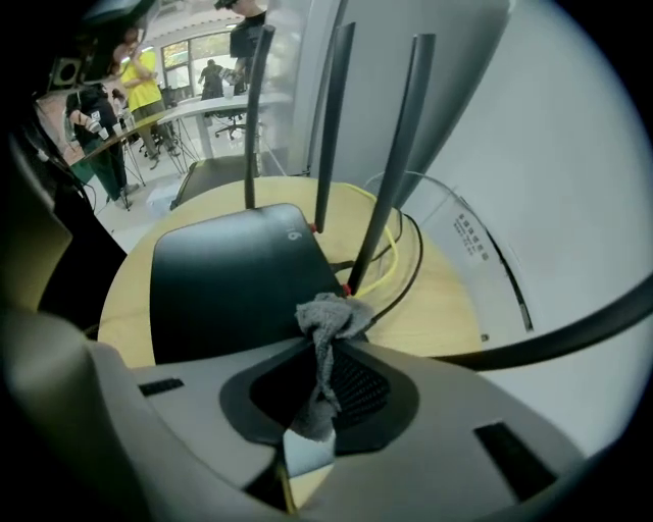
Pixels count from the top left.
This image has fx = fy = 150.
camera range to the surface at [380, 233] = 10.3 centimeters
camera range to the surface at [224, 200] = 22.3 centimeters
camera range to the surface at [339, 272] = 19.1 centimeters
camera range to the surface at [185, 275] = 11.1 centimeters
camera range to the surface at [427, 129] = 36.0 centimeters
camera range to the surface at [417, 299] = 20.1 centimeters
